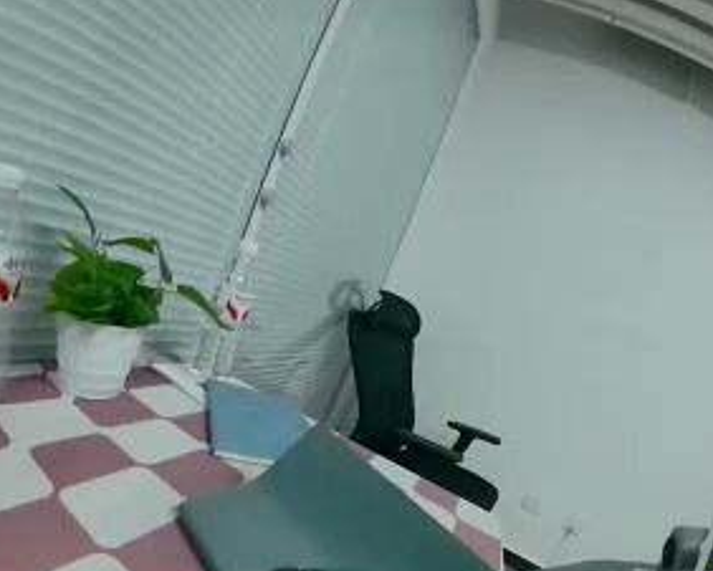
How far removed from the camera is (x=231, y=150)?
2.142 ft

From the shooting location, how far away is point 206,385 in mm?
532

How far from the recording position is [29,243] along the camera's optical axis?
36.6 centimetres

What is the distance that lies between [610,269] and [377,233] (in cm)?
116.9

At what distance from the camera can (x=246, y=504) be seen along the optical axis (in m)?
0.277

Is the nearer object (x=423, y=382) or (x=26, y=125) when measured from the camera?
(x=26, y=125)

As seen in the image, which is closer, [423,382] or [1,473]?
[1,473]

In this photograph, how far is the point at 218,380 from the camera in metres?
0.562

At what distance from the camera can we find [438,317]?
5.993 ft

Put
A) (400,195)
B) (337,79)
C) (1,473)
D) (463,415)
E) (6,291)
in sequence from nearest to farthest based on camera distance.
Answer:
1. (1,473)
2. (6,291)
3. (337,79)
4. (400,195)
5. (463,415)

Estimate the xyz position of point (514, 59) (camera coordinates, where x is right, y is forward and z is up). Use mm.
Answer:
(852, 1982, 1234)

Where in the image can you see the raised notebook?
[335, 501]

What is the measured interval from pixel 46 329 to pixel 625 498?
2374 millimetres

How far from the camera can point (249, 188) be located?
72.9 cm

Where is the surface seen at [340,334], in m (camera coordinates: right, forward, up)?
(-0.065, 1.548, -0.197)

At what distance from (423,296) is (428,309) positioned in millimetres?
64

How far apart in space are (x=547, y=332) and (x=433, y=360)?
22.00 inches

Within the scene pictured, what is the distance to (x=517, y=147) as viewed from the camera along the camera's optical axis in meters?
1.893
